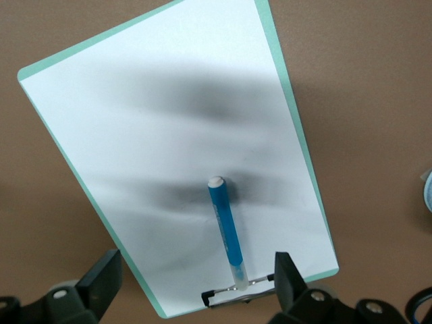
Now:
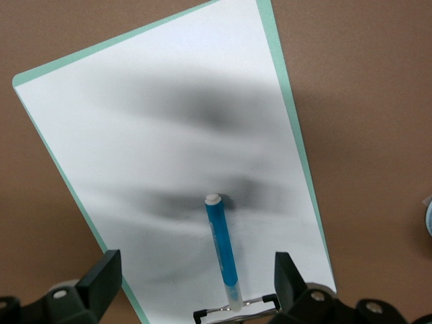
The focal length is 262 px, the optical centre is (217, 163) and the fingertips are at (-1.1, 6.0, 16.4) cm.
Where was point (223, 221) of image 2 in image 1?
[226, 203]
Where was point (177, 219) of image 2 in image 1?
[184, 207]
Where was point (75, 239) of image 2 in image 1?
[87, 230]
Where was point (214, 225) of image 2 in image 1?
[218, 207]
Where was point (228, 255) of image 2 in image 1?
[233, 236]
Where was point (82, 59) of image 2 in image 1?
[83, 51]
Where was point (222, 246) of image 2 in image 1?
[226, 228]
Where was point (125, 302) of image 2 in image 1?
[136, 288]
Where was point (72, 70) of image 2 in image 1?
[74, 62]
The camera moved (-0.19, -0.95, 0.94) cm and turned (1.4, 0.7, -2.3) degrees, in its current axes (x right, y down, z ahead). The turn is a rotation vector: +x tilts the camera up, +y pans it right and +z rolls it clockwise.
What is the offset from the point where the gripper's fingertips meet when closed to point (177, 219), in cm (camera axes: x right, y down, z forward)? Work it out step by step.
Same point in image 1: (184, 207)
Lens distortion: small
Corrected for the turn = (184, 207) rotated by (-1.4, -0.7, 2.3) degrees = (179, 212)
Parallax in y = 212 - 219 = -7 px, too small to triangulate
Estimated depth ~ 25.7 cm
Right of the camera = (x - centre x) * depth / focal length = (177 - 217) * 25.7 / 262 = -3.9 cm
Down from the camera = (y - centre y) * depth / focal length = (219 - 163) * 25.7 / 262 = 5.5 cm
Offset = (right, down, depth) - fingertips = (-3.9, 5.5, 25.7) - (-1.1, 6.0, 16.4) = (-2.8, -0.5, 9.3) cm
Between the fingers? no
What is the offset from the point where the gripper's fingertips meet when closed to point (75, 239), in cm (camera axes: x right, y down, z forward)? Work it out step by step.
Same point in image 1: (87, 230)
Lens distortion: small
Corrected for the turn = (87, 230) rotated by (-1.4, -0.7, 2.3) degrees = (79, 232)
Parallax in y = 232 - 239 = -7 px, too small to triangulate
Estimated depth ~ 27.0 cm
Right of the camera ~ -14.8 cm
Down from the camera ~ 7.9 cm
Offset = (right, down, depth) - fingertips = (-14.8, 7.9, 27.0) - (-1.1, 6.0, 16.4) = (-13.7, 1.9, 10.6) cm
Between the fingers? no
